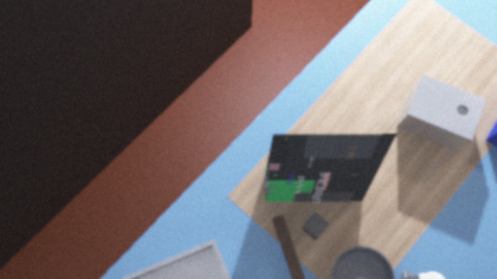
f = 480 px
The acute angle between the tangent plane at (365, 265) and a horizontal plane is 0°.
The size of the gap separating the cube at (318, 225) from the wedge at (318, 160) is 1.6 cm.
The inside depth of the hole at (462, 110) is 0.6 cm.
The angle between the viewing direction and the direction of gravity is 19°.
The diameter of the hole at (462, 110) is 1.4 cm.
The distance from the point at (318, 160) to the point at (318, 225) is 9.6 cm.
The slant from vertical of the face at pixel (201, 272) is 90°.
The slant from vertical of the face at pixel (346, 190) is 14°.
